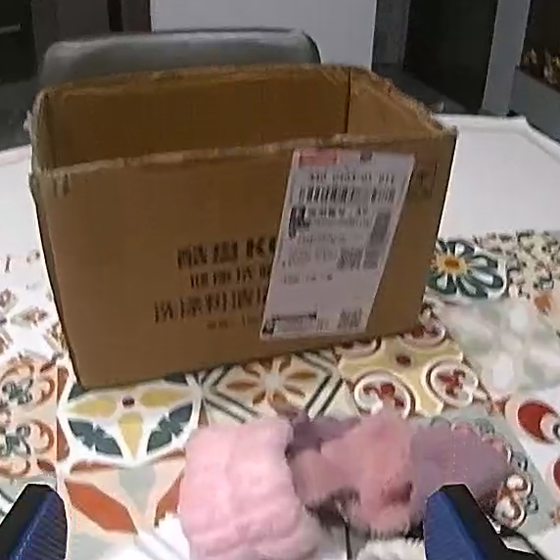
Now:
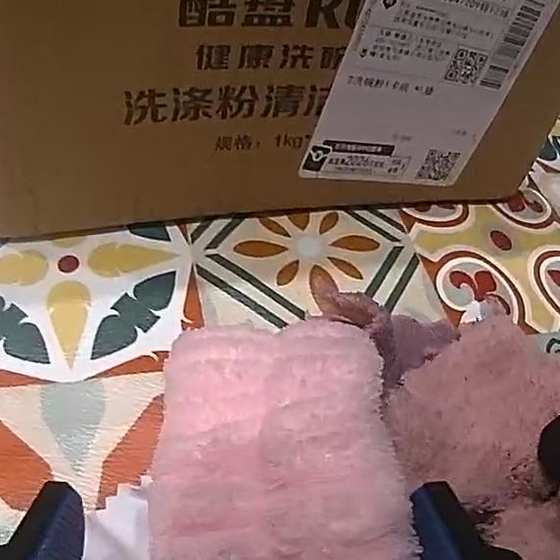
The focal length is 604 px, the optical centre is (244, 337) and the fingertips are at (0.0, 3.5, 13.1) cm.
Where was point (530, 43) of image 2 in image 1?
[389, 235]
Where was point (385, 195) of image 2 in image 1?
[320, 341]
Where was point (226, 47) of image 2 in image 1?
[205, 274]
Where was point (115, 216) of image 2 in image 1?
[155, 372]
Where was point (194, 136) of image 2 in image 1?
[195, 324]
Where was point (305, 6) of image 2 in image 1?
[245, 246]
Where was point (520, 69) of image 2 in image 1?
[387, 252]
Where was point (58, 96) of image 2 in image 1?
[117, 310]
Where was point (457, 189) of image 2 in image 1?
[368, 331]
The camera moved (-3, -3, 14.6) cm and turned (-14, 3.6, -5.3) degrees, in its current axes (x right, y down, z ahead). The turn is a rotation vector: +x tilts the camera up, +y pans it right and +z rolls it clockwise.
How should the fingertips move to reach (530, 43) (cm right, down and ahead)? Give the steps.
Match in image 1: (389, 235)
Lens distortion: too large to triangulate
Depth ~ 18.1 cm
Right of the camera ~ 10.3 cm
Down from the camera ~ -10.6 cm
From the fingertips = (right, down, depth) - fingertips = (10.3, -10.6, 18.1) - (0.0, 3.5, 13.1) = (10.3, -14.1, 5.0) cm
Is that point where the fingertips would close? no
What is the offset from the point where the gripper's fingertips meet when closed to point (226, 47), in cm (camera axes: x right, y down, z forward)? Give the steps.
Match in image 1: (205, 274)
Lens distortion: too large to triangulate
Depth ~ 16.4 cm
Right of the camera ~ -0.5 cm
Down from the camera ~ -8.6 cm
From the fingertips = (right, down, depth) - fingertips = (-0.5, -8.6, 16.4) - (0.0, 3.5, 13.1) = (-0.5, -12.1, 3.3) cm
Is that point where the fingertips would close? no
